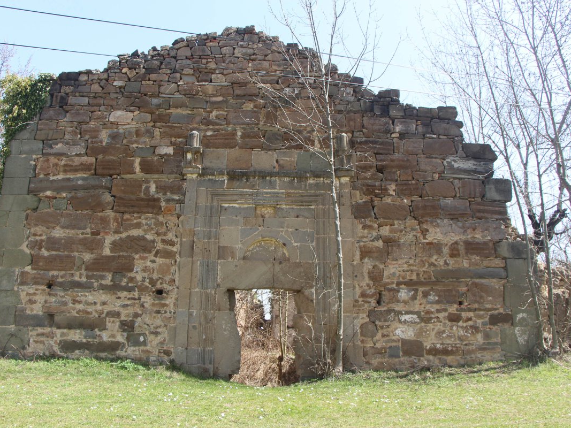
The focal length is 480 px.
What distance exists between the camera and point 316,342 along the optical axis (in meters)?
7.81

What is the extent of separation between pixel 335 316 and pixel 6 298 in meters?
5.55

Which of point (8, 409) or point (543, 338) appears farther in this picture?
point (543, 338)

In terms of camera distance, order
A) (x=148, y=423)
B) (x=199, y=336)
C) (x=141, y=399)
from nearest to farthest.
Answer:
(x=148, y=423) → (x=141, y=399) → (x=199, y=336)

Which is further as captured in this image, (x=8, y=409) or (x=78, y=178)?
(x=78, y=178)

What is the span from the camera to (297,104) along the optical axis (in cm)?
897

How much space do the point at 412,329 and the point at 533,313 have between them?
2114 millimetres

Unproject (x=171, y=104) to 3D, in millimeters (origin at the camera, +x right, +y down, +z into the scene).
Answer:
(-2133, -2048, 8892)

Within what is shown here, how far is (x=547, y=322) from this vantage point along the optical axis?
8.50 m

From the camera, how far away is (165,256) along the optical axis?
820 centimetres

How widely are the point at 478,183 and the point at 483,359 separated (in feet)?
10.1

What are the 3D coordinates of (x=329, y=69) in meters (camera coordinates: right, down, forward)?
(0.78, -2.56, 8.43)

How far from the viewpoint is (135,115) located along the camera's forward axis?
29.1 ft

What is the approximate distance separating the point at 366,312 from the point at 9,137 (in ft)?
24.2

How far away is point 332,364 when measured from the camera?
7.52 meters

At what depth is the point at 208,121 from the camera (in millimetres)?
8871

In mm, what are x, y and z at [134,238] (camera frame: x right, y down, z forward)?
(-2640, 434, 8281)

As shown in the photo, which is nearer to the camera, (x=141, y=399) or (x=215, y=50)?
(x=141, y=399)

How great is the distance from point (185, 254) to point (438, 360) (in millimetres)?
4598

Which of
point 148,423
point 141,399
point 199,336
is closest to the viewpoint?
point 148,423

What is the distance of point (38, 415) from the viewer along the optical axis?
17.0 feet

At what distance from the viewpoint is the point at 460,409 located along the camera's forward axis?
19.1 feet

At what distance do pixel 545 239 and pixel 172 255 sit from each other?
655cm
